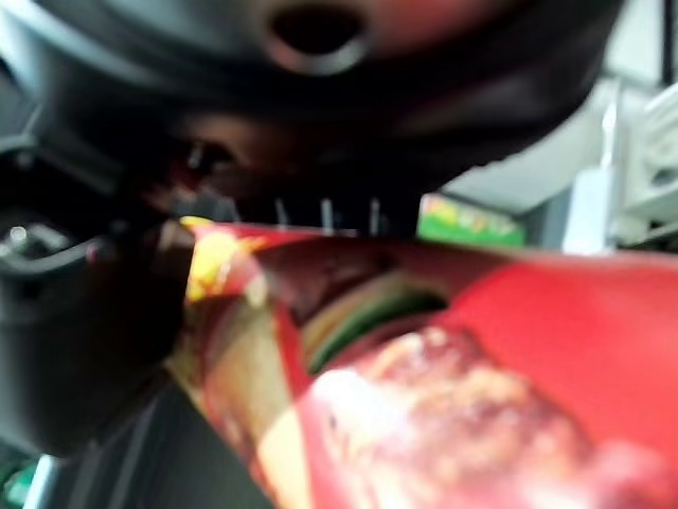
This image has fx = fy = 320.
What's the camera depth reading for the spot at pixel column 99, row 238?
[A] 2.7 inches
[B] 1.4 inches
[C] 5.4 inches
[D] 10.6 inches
[A] 2.7 inches
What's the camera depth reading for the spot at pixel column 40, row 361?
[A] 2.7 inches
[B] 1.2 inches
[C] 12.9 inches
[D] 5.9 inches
[A] 2.7 inches
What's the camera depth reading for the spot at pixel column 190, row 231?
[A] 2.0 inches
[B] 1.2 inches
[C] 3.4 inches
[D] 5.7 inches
[C] 3.4 inches
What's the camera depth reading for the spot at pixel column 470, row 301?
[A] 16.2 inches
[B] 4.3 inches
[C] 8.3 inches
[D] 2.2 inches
[D] 2.2 inches
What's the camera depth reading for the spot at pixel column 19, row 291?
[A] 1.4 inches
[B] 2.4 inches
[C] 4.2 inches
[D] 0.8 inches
[B] 2.4 inches
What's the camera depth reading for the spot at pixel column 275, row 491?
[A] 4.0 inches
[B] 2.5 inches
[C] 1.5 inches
[B] 2.5 inches
